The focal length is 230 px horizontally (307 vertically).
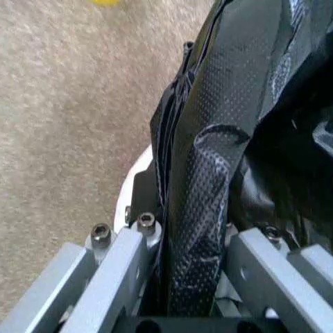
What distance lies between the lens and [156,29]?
1.195 feet

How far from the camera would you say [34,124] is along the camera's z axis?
0.860 ft

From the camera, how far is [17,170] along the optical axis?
0.822ft

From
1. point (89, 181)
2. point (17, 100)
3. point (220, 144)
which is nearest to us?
point (220, 144)

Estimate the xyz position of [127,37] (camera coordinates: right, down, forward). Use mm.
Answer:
(-59, -148, 338)

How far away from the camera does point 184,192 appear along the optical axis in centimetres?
7.7

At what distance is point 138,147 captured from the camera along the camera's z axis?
0.346 metres

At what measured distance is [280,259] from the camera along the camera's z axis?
0.247 ft

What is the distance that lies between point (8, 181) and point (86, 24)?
18.5 centimetres

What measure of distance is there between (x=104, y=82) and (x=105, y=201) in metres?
0.128

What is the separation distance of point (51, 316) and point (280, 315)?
6.5 cm

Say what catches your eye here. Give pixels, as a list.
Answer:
- black film (197, 208)

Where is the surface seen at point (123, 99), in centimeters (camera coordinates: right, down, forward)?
(-6.5, -7.5, 33.2)

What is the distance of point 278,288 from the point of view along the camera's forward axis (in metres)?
0.067

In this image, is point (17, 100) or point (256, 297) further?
point (17, 100)

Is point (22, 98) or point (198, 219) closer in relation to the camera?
point (198, 219)

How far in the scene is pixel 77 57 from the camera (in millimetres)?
295
